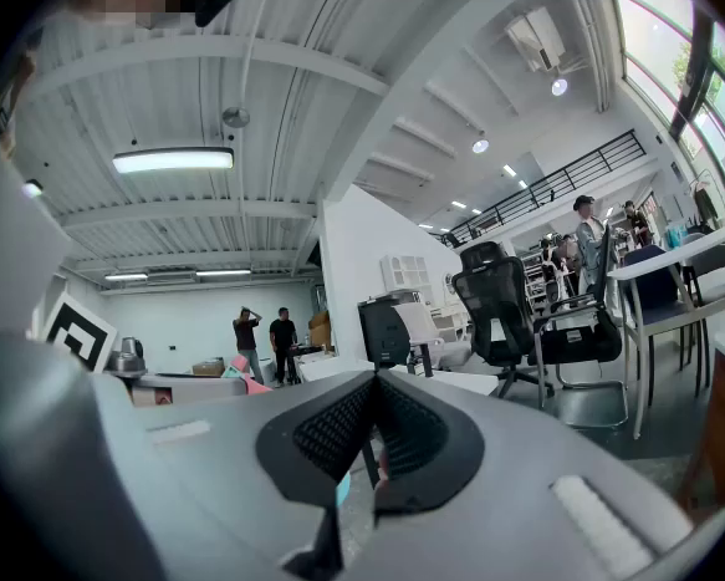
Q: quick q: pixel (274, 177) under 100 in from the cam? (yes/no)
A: Yes
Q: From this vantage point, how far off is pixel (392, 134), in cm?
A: About 443.2 cm
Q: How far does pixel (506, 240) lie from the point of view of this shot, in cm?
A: About 432.6 cm
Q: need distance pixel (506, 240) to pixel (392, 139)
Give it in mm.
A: About 4521 mm
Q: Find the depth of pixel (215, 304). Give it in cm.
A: About 389.6 cm
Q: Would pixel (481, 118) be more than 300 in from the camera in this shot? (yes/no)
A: No
